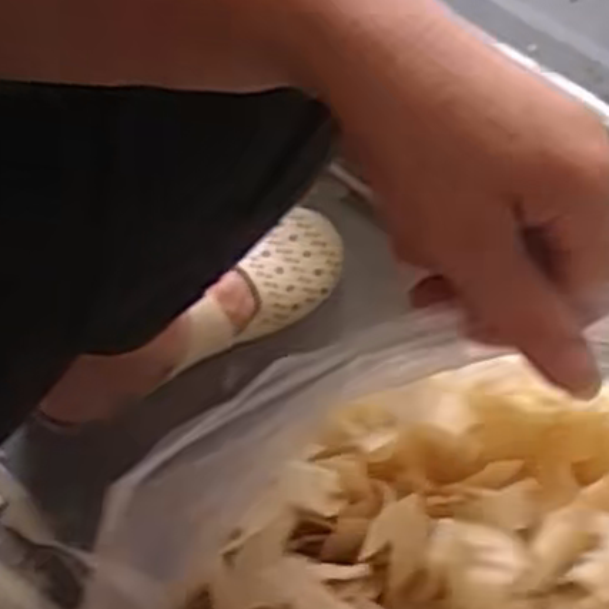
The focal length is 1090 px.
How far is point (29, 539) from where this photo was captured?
75.9cm

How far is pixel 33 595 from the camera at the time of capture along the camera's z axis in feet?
2.461

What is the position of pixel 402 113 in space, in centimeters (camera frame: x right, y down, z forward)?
(2.7, -5.3, 30.2)

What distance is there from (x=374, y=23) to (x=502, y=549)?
22.8 centimetres

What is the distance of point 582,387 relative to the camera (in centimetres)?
32.8

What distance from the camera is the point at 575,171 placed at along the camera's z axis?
1.000 ft

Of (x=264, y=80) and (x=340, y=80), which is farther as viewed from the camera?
(x=264, y=80)

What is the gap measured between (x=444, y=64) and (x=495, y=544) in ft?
0.699

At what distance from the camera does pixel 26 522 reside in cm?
76.2

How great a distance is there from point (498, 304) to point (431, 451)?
0.181 m

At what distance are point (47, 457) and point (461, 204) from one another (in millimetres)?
562

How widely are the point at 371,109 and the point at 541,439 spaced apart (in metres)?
0.240

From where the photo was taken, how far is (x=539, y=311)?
32.0 centimetres

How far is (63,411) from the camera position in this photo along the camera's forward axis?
2.398 ft

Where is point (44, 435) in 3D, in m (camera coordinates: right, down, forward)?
(-0.188, 0.095, 0.796)

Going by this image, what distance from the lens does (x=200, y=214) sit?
467 millimetres

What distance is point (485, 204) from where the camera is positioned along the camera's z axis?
0.304 metres

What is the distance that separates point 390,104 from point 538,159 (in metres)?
0.044

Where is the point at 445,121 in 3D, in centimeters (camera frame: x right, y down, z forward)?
(3.9, -5.1, 30.1)
